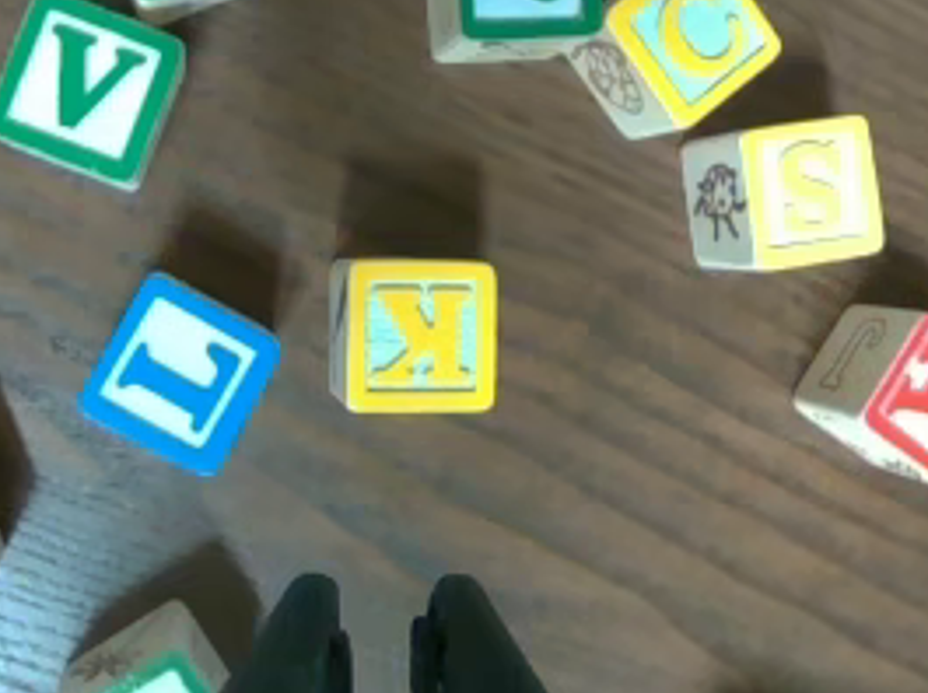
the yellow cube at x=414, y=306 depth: 22.7 centimetres
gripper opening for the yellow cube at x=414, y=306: 3.3 centimetres
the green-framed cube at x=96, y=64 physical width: 3.1 centimetres
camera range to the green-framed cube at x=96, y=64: 21.7 centimetres
